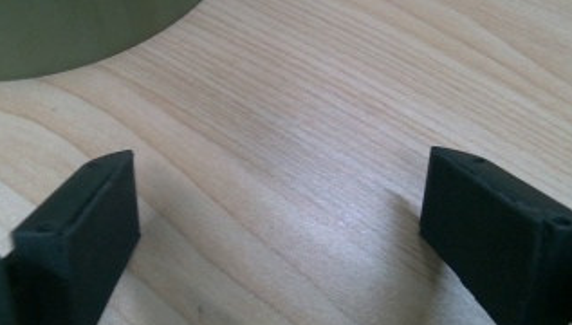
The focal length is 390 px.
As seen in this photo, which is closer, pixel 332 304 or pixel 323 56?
pixel 332 304

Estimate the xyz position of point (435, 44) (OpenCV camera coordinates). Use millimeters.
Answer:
(51, -41, 139)

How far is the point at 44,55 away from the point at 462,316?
0.14 meters

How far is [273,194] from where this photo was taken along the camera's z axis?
108mm

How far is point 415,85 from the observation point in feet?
0.43

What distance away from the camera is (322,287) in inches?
3.87

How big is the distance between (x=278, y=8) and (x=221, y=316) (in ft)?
0.35

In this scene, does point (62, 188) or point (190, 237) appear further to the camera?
point (190, 237)

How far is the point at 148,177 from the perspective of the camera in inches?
4.22

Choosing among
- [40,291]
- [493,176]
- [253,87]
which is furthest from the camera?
[253,87]

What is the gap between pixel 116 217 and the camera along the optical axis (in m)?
0.07

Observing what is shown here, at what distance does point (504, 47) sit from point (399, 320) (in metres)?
0.10

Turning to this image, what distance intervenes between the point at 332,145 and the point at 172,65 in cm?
5.8

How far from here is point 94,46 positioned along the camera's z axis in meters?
0.12

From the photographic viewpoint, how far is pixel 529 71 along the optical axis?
136 mm

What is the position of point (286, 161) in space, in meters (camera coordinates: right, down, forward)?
(0.000, 0.000, 0.113)

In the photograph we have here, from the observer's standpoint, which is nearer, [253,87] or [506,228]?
[506,228]

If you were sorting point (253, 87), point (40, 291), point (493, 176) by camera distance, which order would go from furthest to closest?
point (253, 87), point (493, 176), point (40, 291)

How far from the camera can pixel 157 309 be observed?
0.09 meters

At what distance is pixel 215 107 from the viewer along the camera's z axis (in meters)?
0.12

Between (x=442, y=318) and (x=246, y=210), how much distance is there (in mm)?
54

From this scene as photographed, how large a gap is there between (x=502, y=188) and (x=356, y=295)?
1.68 inches

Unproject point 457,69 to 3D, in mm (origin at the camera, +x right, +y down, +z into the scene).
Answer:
(56, -31, 134)
